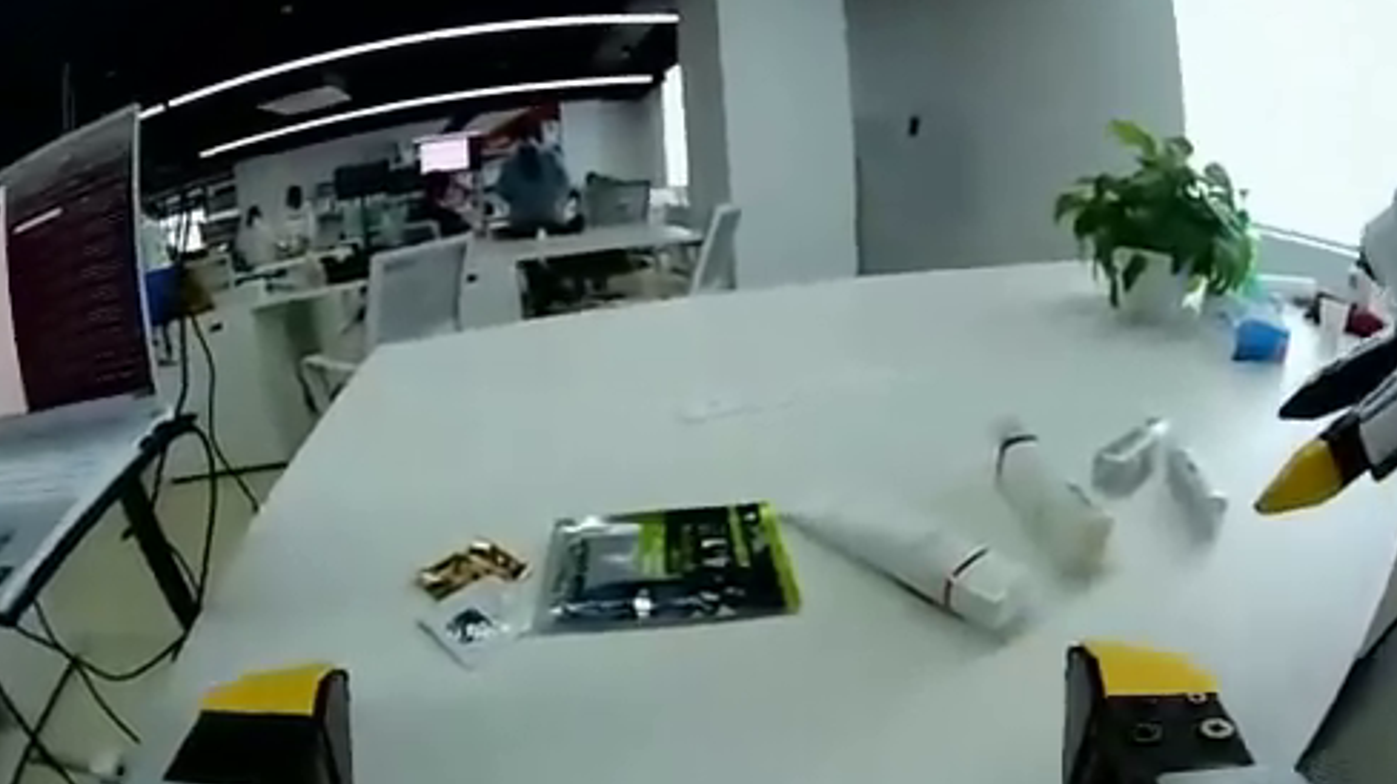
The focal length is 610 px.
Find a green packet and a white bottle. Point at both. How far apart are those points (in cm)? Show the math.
Green packet: at (679, 567), depth ≈ 38.0 cm
White bottle: at (1054, 510), depth ≈ 34.5 cm
Gap across the image ≈ 24.7 cm
Depth gap = 38.0 − 34.5 = 3.5 cm
Total distance = √(gap across the image² + depth gap²) = √(24.7² + 3.5²) = 24.9 cm
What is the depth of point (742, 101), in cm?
288.2
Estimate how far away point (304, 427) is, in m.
2.240
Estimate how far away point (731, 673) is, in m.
0.292
